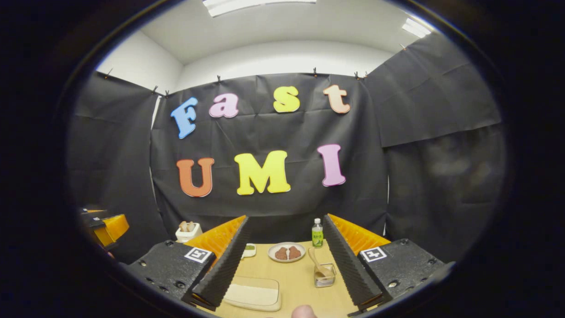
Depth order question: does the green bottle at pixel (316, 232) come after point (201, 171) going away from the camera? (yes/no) no
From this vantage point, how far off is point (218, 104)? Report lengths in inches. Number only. 41.3
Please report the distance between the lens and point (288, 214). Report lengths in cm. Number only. 94.3
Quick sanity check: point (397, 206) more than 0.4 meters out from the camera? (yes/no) yes
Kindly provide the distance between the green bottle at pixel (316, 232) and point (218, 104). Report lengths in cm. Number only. 123.6
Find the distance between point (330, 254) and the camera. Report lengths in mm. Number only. 603
